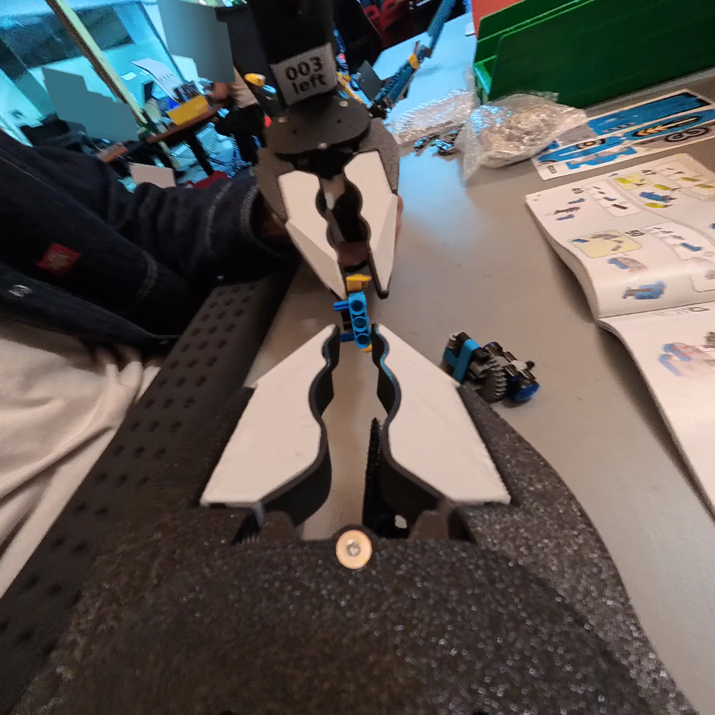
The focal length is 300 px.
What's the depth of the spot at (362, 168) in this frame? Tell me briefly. The distance from the camera to the spot at (362, 168) is 19.0 cm.
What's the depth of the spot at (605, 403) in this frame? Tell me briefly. The distance from the camera to the spot at (605, 403) is 16.8 cm.
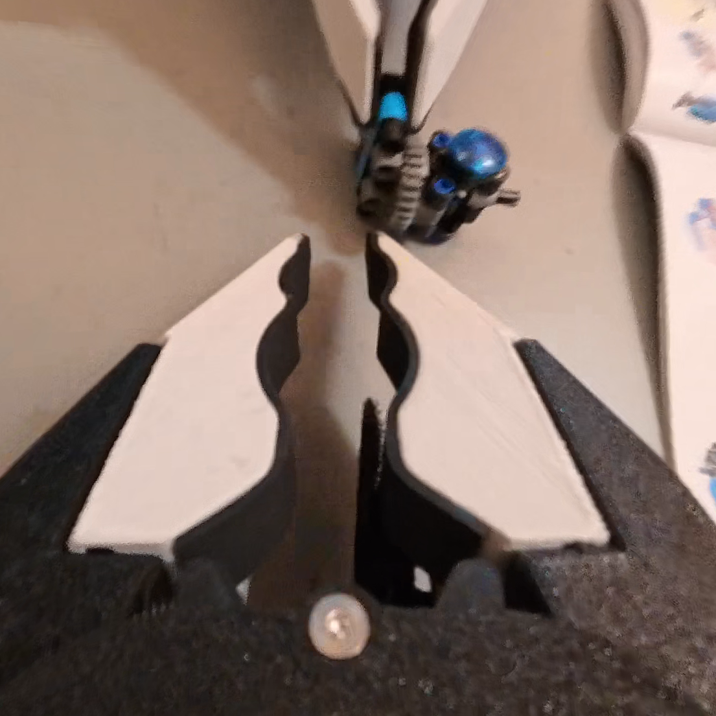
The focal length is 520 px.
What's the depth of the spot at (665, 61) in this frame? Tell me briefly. The distance from the camera to the spot at (665, 61) is 18.9 cm.
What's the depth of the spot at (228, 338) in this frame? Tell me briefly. The distance from the camera to the spot at (228, 338) is 9.5 cm.
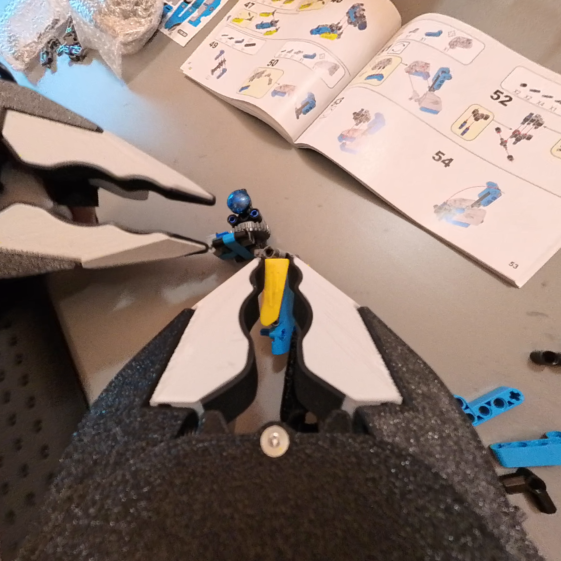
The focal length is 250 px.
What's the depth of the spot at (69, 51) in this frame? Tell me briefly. The distance from the camera to the spot at (69, 51) is 34.5 cm.
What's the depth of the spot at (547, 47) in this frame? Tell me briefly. The distance from the camera to the spot at (547, 47) is 17.1 cm.
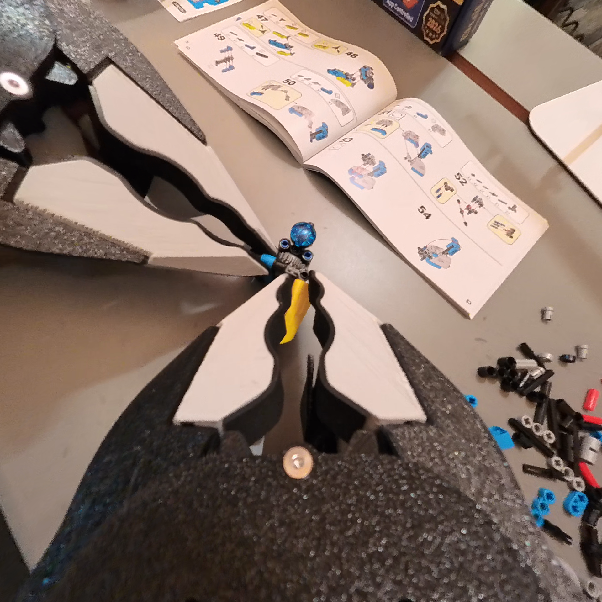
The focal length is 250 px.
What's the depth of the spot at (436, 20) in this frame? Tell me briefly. The distance from the camera to the spot at (436, 20) is 26.2 cm.
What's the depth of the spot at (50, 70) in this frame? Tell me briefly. The distance from the camera to the spot at (50, 70) is 8.6 cm.
